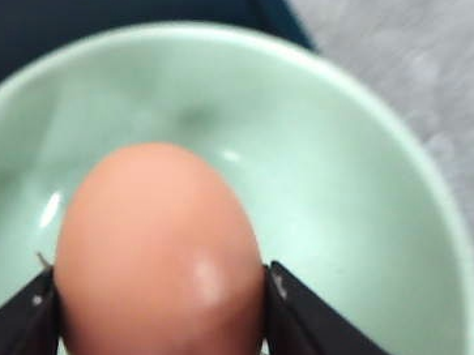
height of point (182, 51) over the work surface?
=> 56 millimeters
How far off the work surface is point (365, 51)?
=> 0 millimeters
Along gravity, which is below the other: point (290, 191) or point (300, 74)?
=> point (290, 191)
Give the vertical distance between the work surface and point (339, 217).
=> 32 millimeters
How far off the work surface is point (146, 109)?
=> 35 millimeters
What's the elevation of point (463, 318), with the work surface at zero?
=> 60 millimeters
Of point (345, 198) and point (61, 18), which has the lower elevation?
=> point (61, 18)
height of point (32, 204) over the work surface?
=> 23 millimeters
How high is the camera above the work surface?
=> 197 millimeters
